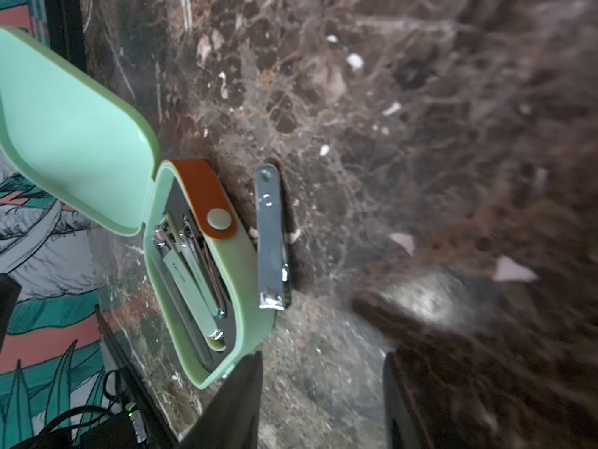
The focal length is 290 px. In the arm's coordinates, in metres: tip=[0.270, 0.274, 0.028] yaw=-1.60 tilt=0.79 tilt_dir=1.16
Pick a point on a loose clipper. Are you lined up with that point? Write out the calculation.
Loose clipper: pixel (270, 239)
Spot straight below the gripper: (355, 338)
Error right in the picture ~ -0.041 m
Error up in the picture ~ 0.029 m
Picture right, in the arm's axes = (cos(yaw), sin(yaw)) = (cos(-1.60), sin(-1.60)) = (-0.029, -1.000)
Picture up, in the arm's axes = (-sin(yaw), cos(yaw)) = (1.000, -0.029)
Move = error right * picture right + error up * picture up = -0.041 * (-0.029, -1.000) + 0.029 * (1.000, -0.029) = (0.030, 0.040) m
Goal = tip + move = (0.270, 0.274) + (0.030, 0.040) = (0.300, 0.314) m
Distance to move = sqrt(0.030**2 + 0.040**2) = 0.050 m
Lined up (within 0.02 m)? 0.050 >= 0.02, so no
